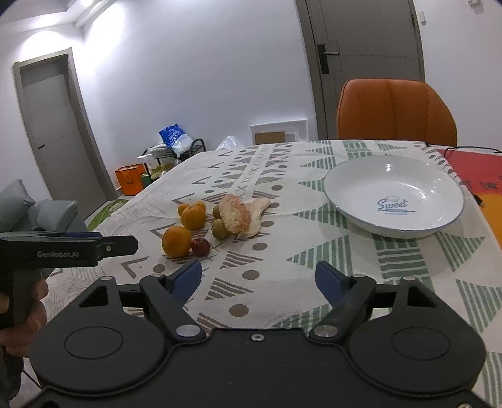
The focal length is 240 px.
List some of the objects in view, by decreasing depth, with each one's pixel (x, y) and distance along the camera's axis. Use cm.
orange box: [129, 177]; 234.1 cm
blue plastic bag: [173, 136]; 190.9 cm
gray door: [353, 39]; 123.1 cm
brown leather chair: [375, 109]; 69.5 cm
raw chicken piece: [256, 206]; 34.5 cm
orange fruit: [193, 217]; 33.3 cm
white plate: [392, 196]; 30.9 cm
green fruit: [219, 231]; 30.4 cm
raw chicken piece: [235, 216]; 29.7 cm
dark red fruit: [200, 247]; 28.5 cm
orange fruit: [176, 240]; 28.1 cm

